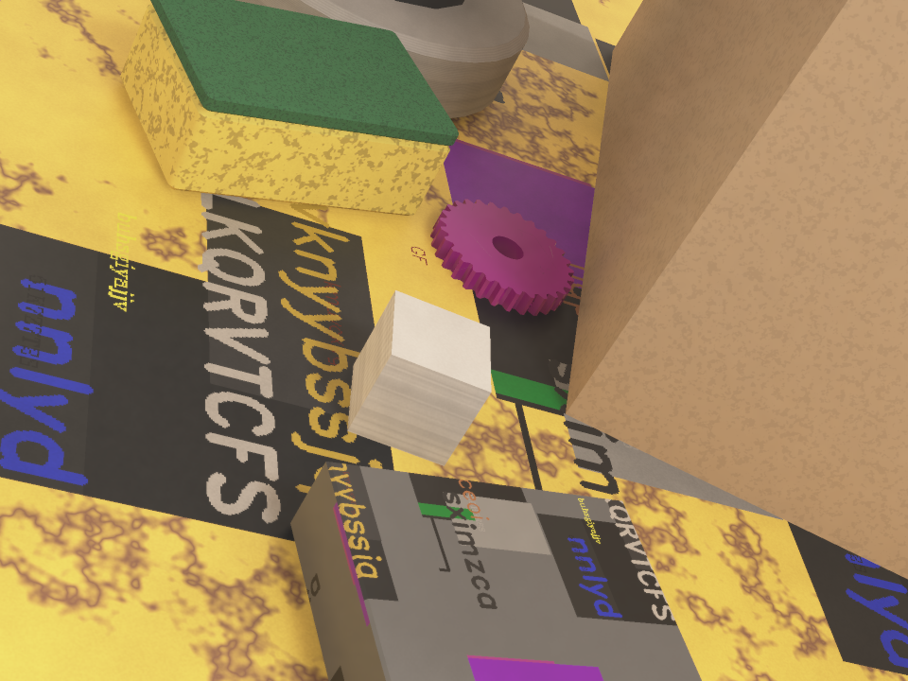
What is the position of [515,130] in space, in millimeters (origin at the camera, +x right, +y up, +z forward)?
(25, 86, 641)

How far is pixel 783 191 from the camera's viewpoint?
1.479 ft

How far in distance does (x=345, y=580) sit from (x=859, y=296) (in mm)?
188

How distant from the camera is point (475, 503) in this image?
1.340ft

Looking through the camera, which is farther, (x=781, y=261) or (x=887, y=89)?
(x=781, y=261)

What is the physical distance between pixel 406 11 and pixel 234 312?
180mm

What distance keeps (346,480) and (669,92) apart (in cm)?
25.4

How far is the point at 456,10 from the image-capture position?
61.6 centimetres

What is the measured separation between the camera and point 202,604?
375mm

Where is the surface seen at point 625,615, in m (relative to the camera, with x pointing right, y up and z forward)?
(0.044, -0.071, 0.402)

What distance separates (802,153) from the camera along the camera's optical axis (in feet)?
1.455

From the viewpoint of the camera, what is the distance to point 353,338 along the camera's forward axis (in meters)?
0.484

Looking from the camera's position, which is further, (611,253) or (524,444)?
(611,253)

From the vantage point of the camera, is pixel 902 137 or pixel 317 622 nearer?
pixel 317 622

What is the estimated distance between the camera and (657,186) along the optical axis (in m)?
0.529

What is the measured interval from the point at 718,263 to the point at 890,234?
5.0 cm

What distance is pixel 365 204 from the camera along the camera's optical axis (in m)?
0.537
